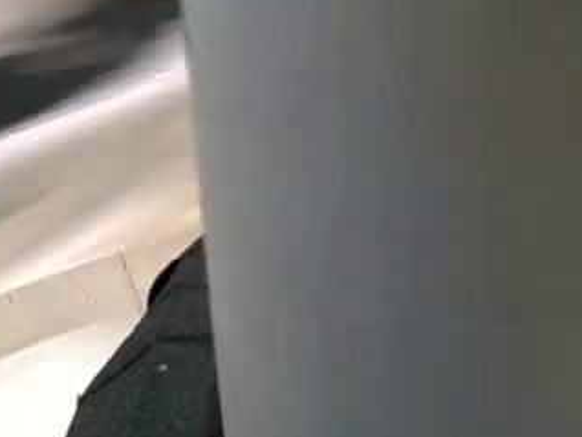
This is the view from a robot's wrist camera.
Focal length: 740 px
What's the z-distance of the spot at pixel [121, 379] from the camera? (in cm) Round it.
Somewhere near 7 cm.
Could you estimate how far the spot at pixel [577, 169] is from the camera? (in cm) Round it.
About 5 cm.
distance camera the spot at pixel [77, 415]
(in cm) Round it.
It's roughly 7 cm from the lens.
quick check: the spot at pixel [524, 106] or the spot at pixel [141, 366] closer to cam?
The spot at pixel [524, 106] sits closer.
